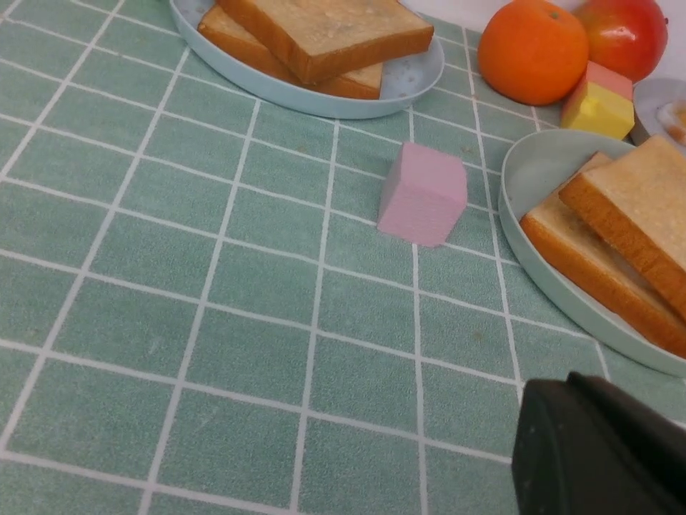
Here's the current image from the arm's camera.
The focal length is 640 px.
Is point (511, 194) nearer the camera than point (175, 273), or is it the reverse?
point (175, 273)

Report the depth value at point (41, 189). (Unit: millimetres) Leave out the unit.
277

Relative to the camera, is point (110, 239) farther off than point (228, 128)? Write 1 for yes and 0 for no.
0

Q: distance between point (175, 273) and point (228, 128)? (Unit: millimetres) Leave out the unit.
111

i need the depth for point (582, 368)
(Unit: millimetres) Leave out the unit.
314

Distance of point (517, 367) from camera < 700mm? Write 1 for yes and 0 for no.
1

